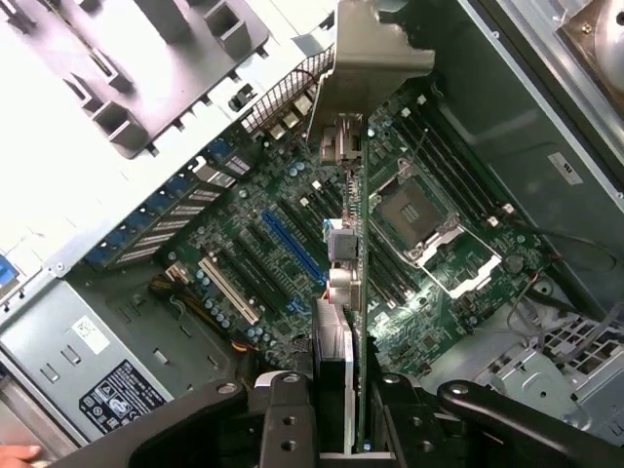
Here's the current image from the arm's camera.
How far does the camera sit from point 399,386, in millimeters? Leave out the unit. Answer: 107
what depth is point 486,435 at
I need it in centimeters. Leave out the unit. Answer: 9.4
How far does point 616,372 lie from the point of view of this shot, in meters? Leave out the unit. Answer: 0.343
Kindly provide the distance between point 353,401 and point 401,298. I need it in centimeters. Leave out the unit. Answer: 30.4
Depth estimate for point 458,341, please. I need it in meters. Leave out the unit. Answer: 0.420
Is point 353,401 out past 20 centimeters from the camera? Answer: no
